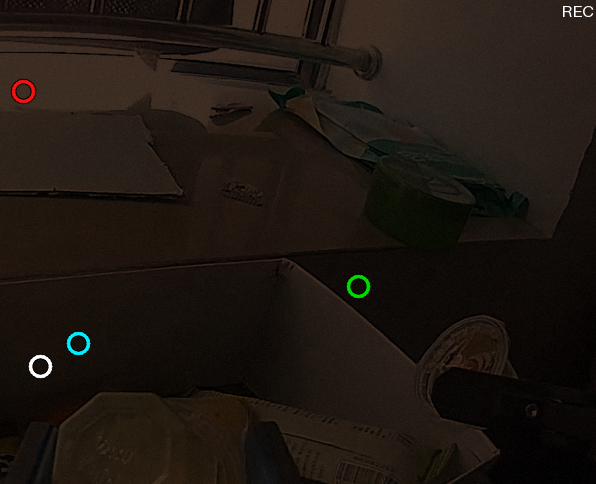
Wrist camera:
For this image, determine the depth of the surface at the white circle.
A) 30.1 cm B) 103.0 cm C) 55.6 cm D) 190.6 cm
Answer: A
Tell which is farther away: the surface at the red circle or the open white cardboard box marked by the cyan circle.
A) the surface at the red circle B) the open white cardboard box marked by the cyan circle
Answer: A
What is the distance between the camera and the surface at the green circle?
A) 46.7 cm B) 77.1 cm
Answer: A
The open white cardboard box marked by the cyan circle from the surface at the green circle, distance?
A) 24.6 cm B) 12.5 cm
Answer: A
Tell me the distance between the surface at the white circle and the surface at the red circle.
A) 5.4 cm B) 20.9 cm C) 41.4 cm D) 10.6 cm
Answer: C
